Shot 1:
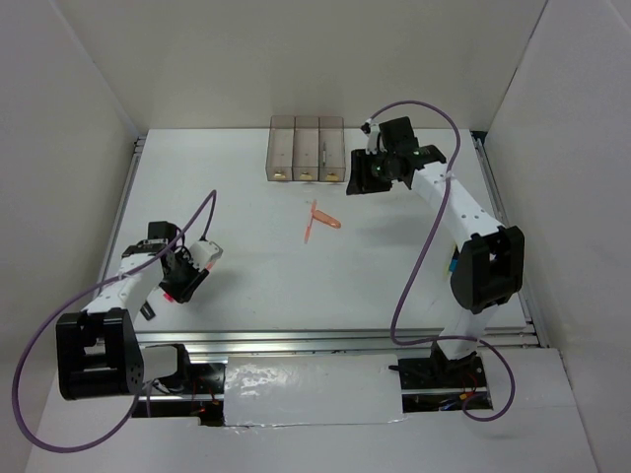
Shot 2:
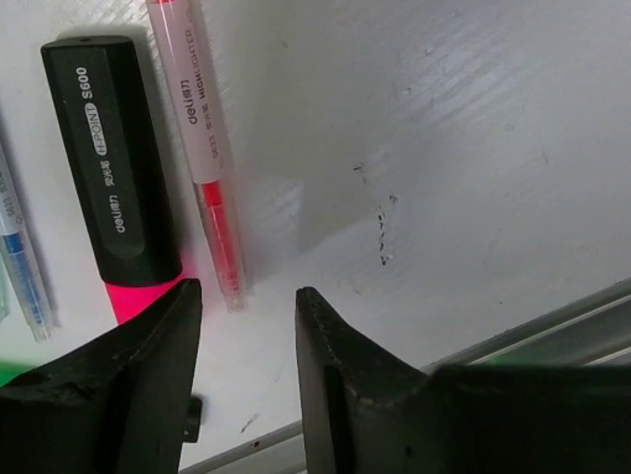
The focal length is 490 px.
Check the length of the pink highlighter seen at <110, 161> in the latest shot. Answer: 0.074 m
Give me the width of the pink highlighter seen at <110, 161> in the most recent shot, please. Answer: 0.025 m
